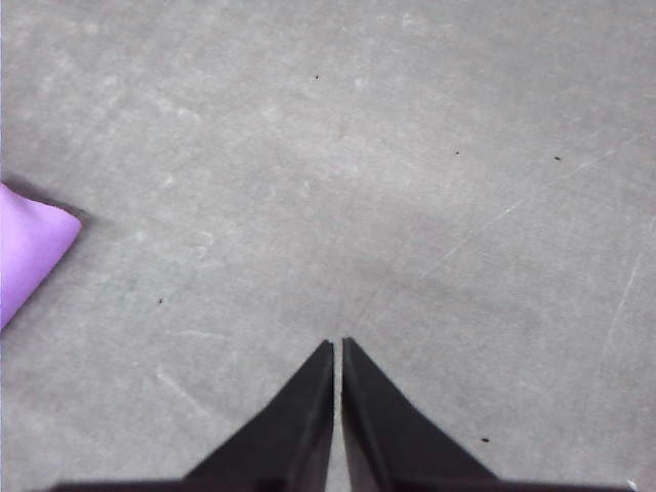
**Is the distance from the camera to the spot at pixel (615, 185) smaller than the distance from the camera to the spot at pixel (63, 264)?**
no

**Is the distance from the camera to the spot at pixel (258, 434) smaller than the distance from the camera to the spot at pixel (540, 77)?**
yes

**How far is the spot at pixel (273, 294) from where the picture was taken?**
34.7 centimeters

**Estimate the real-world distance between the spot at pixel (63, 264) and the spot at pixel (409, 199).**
27.1 centimeters

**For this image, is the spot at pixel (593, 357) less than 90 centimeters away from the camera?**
yes

